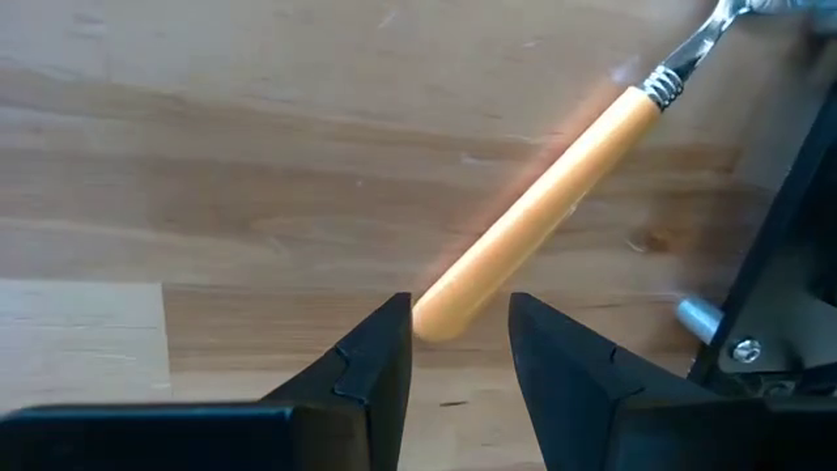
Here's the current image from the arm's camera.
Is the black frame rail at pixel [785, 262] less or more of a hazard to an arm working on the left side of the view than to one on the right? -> less
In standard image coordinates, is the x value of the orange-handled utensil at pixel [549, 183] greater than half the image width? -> yes
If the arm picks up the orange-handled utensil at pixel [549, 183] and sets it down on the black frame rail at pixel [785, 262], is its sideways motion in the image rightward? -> yes
